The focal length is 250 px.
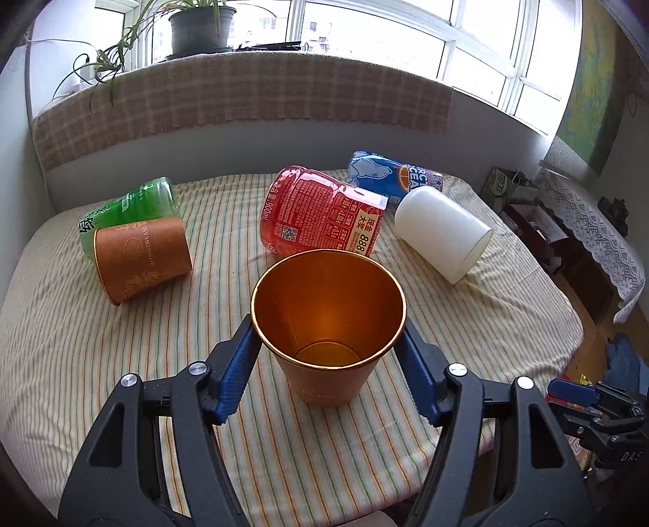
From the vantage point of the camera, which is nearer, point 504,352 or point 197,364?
point 197,364

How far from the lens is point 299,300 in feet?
0.464

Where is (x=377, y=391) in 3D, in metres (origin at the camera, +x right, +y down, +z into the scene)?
(0.037, 0.098, 0.161)

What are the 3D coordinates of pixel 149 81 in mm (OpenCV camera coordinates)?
(-291, -290, 256)

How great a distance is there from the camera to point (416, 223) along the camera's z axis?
0.797ft

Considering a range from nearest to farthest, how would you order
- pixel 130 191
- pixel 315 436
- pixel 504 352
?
pixel 315 436
pixel 504 352
pixel 130 191

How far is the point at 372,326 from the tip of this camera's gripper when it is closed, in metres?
0.029

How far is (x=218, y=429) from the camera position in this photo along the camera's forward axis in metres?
0.125

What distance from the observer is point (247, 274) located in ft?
0.727

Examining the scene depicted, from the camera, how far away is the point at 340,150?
0.474 metres

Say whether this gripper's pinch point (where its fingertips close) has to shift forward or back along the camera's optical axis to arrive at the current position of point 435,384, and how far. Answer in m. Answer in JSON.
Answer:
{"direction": "back", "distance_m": 0.063}

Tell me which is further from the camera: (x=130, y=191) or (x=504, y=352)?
(x=130, y=191)

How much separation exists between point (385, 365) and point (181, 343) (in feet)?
0.526

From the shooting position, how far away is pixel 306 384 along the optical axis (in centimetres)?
10.8

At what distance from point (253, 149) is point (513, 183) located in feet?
2.394

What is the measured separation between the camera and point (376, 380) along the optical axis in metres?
0.167

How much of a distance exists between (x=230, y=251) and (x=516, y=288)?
34.4 cm

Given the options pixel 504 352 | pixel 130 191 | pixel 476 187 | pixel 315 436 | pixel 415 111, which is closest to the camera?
pixel 315 436

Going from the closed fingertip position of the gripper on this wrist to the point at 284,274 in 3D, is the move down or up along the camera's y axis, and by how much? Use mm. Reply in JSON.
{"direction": "up", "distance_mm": 26}

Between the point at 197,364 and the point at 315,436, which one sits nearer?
the point at 197,364

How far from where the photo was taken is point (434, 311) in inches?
8.61

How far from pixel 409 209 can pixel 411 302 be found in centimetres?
9.5

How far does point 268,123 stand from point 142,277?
0.348 meters

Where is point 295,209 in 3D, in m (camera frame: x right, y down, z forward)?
(-0.023, -0.036, 0.187)

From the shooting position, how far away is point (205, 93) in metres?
0.315

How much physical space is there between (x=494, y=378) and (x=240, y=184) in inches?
14.95

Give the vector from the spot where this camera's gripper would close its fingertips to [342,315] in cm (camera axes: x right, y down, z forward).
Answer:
(1.0, 0.1, 2.1)
